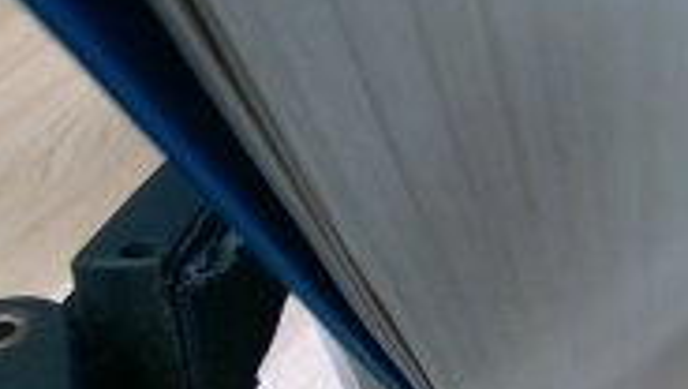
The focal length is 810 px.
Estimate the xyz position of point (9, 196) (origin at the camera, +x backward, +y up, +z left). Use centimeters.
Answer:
(-24.4, 0.0, 9.1)

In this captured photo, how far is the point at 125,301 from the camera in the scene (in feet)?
0.26

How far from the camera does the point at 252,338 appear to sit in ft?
0.30

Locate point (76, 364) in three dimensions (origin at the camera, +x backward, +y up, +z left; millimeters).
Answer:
(-72, -14, 22)

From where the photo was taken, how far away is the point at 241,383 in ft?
0.29

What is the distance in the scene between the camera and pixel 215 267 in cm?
8.3

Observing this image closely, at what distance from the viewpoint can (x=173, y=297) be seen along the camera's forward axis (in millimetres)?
78

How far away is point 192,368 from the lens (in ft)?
0.26

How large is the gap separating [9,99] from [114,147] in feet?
0.17

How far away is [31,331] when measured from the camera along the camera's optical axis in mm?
76

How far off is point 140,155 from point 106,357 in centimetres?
16.7

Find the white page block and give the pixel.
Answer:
(510,80)

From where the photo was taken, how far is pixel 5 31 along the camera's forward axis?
0.984ft
